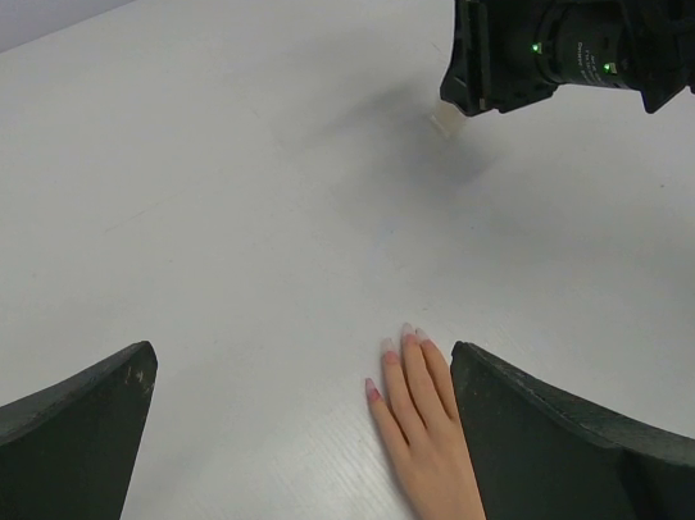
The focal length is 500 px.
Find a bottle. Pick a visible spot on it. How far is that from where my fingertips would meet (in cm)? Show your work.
Where the fingertips would meet: at (302, 354), depth ~ 14.9 cm
Bottle: at (445, 119), depth ~ 51.7 cm
Forward = object depth - fingertip depth = 51.7 - 14.9 = 36.8 cm
Right of the fingertips ~ 14.4 cm
Down from the fingertips ~ -19.9 cm
Straight-line distance = sqrt(forward**2 + right**2 + down**2) = sqrt(36.8**2 + 14.4**2 + (-19.9)**2) = 44.2 cm
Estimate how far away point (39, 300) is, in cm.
40.7
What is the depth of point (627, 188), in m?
0.50
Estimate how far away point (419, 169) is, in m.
0.49
